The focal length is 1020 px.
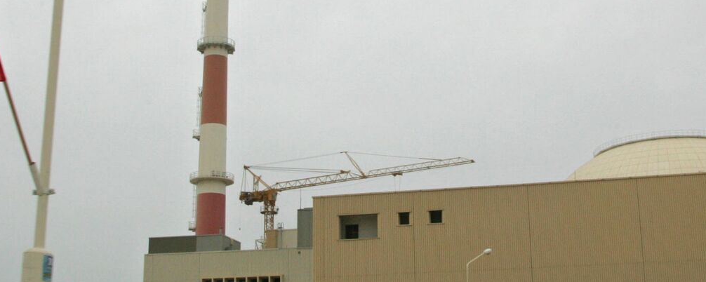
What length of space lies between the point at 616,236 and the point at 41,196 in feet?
146

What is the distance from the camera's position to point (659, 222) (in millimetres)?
53306

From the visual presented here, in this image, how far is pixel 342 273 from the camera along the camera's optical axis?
5716 centimetres

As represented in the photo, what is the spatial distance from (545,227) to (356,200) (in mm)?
10763

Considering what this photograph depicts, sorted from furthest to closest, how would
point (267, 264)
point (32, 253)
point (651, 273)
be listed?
point (267, 264)
point (651, 273)
point (32, 253)

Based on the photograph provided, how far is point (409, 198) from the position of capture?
57433 mm

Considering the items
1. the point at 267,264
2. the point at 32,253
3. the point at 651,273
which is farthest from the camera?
the point at 267,264

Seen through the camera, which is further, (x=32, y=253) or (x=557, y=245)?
(x=557, y=245)

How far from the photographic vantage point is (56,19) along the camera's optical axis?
44.4 ft

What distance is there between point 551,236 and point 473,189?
16.2 feet

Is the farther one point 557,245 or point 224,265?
point 224,265

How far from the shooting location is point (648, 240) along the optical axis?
2093 inches

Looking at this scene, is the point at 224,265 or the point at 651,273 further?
the point at 224,265

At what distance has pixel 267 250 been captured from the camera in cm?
6757

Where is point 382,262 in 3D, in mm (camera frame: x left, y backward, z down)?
(-1586, -56635, 6686)

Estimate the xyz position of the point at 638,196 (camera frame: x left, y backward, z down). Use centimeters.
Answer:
(-1483, -5385, 288)

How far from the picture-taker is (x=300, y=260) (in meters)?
66.2

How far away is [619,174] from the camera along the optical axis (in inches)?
2424

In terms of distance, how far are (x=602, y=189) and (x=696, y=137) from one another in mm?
13197

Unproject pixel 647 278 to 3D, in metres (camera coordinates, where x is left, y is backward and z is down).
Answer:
(-14.94, -52.75, 6.98)

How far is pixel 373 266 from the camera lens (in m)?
56.7

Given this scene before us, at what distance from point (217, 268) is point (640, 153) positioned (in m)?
28.0

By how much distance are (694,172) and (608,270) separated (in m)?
9.42
